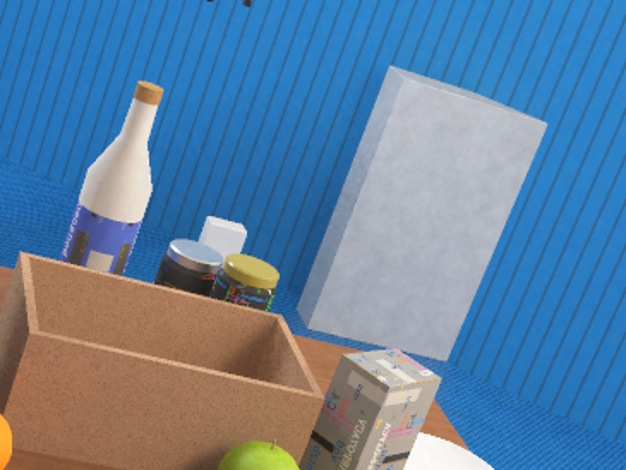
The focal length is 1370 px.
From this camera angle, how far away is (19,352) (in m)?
1.281

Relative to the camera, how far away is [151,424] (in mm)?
1322

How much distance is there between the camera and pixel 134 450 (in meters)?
1.328

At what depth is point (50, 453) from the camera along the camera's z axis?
130.8 cm

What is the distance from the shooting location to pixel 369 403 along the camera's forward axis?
1.350 metres
